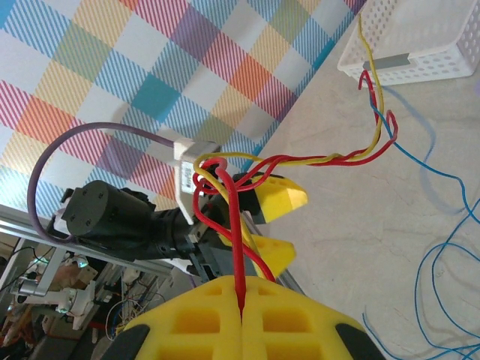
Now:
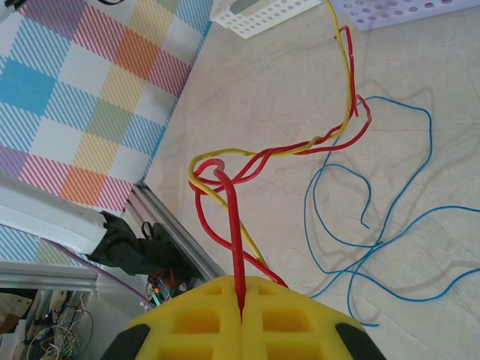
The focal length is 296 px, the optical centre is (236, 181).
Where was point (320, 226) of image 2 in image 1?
[429, 299]
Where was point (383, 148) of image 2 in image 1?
out of view
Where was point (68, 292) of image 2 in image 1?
[141, 273]
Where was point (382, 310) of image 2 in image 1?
out of view
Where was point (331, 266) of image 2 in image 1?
[437, 341]
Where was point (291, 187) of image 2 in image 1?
[400, 251]
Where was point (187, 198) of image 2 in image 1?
[280, 224]
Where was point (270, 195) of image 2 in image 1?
[375, 251]
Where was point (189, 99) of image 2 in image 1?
[291, 127]
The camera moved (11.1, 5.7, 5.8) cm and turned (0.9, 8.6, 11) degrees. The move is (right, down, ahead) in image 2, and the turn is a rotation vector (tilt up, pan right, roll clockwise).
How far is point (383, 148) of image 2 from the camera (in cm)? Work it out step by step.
In image 1: out of view, so can't triangulate
Estimated depth ≈ 30.6 cm
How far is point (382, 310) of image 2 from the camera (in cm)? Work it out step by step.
In image 1: out of view, so can't triangulate
Estimated depth ≈ 26.4 cm
